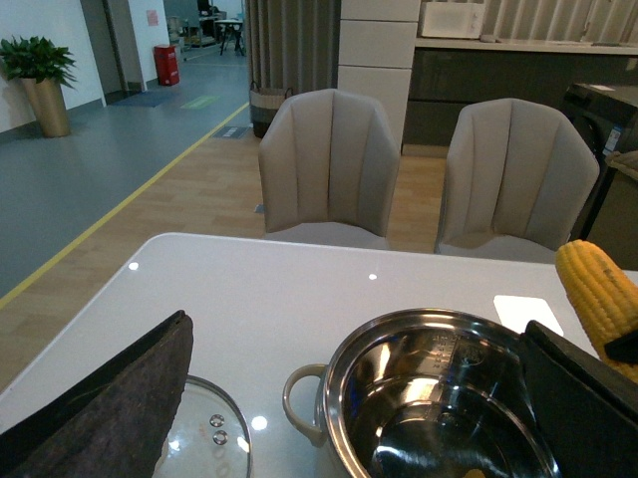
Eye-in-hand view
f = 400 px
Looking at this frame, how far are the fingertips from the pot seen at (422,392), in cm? Around 36.6 cm, I'd say.
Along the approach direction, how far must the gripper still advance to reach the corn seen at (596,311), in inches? Roughly 4.9 in ahead of the tips.
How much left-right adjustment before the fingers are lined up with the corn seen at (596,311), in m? Best guess: 0.174 m right.
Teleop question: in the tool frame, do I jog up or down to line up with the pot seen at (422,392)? You'd move down.
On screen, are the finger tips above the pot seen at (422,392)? Yes.
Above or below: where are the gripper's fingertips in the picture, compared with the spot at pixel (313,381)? The gripper's fingertips appear above the spot at pixel (313,381) in the picture.
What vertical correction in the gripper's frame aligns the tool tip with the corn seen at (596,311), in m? It's 0.098 m down.
